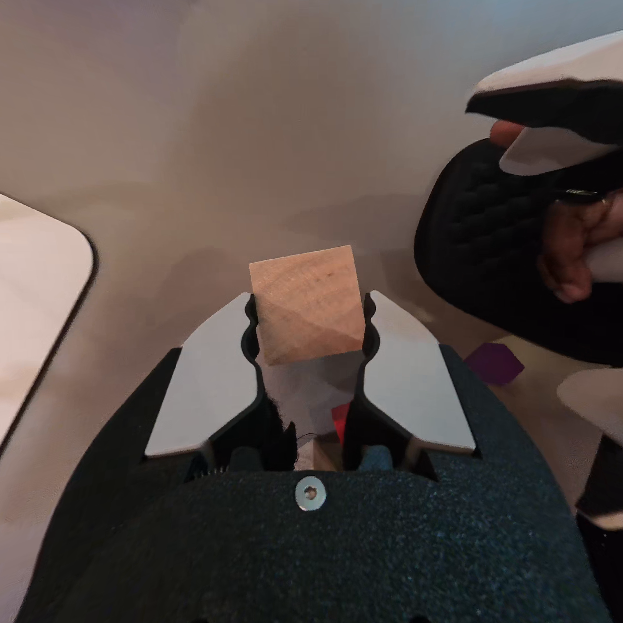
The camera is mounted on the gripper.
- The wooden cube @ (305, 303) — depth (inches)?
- 4.9 in
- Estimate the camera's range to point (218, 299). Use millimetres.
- 191 mm
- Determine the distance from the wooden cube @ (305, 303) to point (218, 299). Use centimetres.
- 9.4 cm
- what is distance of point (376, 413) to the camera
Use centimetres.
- 6.9 cm
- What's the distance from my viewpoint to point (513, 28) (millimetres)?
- 204 mm
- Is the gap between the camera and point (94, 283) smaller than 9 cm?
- no
